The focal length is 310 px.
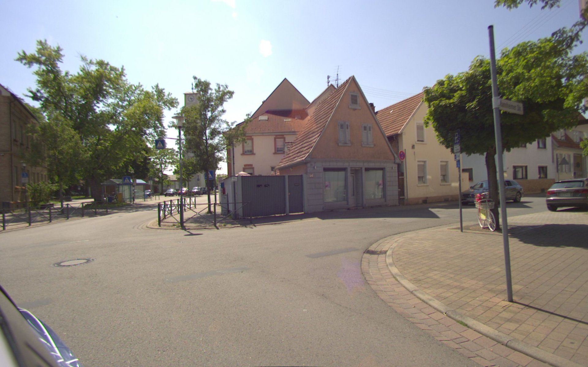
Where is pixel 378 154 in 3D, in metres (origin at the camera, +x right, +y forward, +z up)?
(5.42, 18.62, 1.67)

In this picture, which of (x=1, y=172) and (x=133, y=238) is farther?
(x=1, y=172)

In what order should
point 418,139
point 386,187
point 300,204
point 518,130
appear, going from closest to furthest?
1. point 518,130
2. point 300,204
3. point 386,187
4. point 418,139

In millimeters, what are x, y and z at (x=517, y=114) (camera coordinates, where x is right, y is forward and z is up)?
(5776, 7730, 1666)

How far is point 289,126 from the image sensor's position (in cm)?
3506

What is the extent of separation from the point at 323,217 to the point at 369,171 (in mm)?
6768

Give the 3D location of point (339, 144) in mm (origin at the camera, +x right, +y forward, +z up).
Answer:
(2784, 17130, 2072)

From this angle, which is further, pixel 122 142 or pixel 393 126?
pixel 122 142

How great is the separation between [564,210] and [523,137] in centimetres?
773

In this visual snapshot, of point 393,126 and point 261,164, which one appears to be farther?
point 261,164

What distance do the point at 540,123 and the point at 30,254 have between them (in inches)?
518

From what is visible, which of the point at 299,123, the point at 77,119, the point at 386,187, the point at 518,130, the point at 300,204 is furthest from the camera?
the point at 299,123

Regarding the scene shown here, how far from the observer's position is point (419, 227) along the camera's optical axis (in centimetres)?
1092

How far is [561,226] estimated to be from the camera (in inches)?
347

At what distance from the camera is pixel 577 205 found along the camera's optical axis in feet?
42.6

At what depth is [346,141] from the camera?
17329 millimetres

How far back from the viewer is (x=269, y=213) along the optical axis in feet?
49.5

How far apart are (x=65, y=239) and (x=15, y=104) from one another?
85.3 feet

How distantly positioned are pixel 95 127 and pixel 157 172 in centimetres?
5385

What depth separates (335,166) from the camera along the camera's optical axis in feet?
56.0

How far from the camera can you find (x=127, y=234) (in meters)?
11.3

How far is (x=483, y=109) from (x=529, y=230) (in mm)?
3435

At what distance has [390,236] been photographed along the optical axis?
923 centimetres
